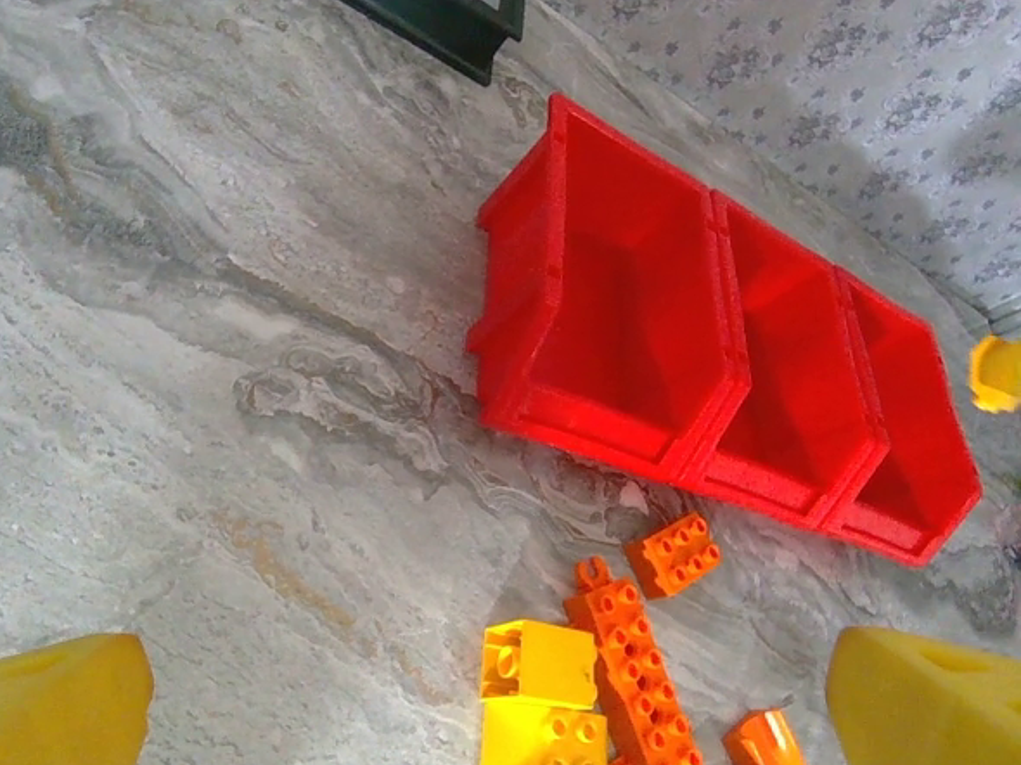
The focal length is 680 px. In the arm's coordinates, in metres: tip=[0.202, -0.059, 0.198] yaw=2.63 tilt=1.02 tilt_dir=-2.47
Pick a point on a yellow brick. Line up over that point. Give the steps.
Yellow brick: at (539, 663)
Spot straight below the gripper: (204, 720)
Gap right in the image ~ 0.124 m
Gap up in the image ~ 0.024 m
Image right, in the arm's axes = (cos(yaw), sin(yaw)) = (cos(2.63), sin(2.63)) = (-0.872, 0.490)
Image up, in the arm's axes = (-sin(yaw), cos(yaw)) = (-0.490, -0.872)
Move = gap right * image right + gap up * image up = 0.124 * (-0.872, 0.490) + 0.024 * (-0.490, -0.872) = (-0.120, 0.040) m
Target = tip + move = (0.202, -0.059) + (-0.120, 0.040) = (0.082, -0.019) m
Length of the move = sqrt((-0.120)**2 + 0.040**2) = 0.126 m
Lined up already (within 0.02 m)? 0.126 >= 0.02, so no
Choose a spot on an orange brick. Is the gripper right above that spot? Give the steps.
Orange brick: at (680, 552)
Spot straight below the gripper: (204, 720)
Gap right in the image ~ 0.230 m
Gap up in the image ~ 0.088 m
Image right, in the arm's axes = (cos(yaw), sin(yaw)) = (cos(2.63), sin(2.63)) = (-0.872, 0.490)
Image up, in the arm's axes = (-sin(yaw), cos(yaw)) = (-0.490, -0.872)
Move = gap right * image right + gap up * image up = 0.230 * (-0.872, 0.490) + 0.088 * (-0.490, -0.872) = (-0.244, 0.036) m
Target = tip + move = (0.202, -0.059) + (-0.244, 0.036) = (-0.042, -0.023) m
Length of the move = sqrt((-0.244)**2 + 0.036**2) = 0.247 m
Lined up (within 0.02 m)? 0.247 >= 0.02, so no
